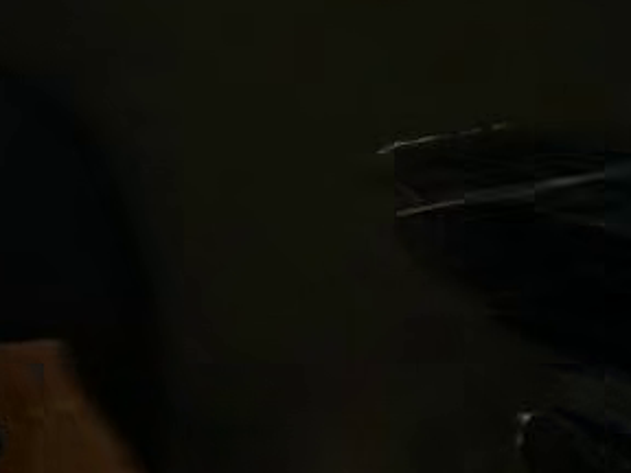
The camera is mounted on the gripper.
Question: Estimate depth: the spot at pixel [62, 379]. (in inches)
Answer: about 21.2 in

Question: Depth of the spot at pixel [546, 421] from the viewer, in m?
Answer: about 0.109 m

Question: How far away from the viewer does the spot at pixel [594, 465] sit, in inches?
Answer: about 3.8 in

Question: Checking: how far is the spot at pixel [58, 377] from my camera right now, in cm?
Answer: about 53.8 cm

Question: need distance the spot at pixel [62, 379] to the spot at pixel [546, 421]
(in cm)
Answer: about 47.2 cm

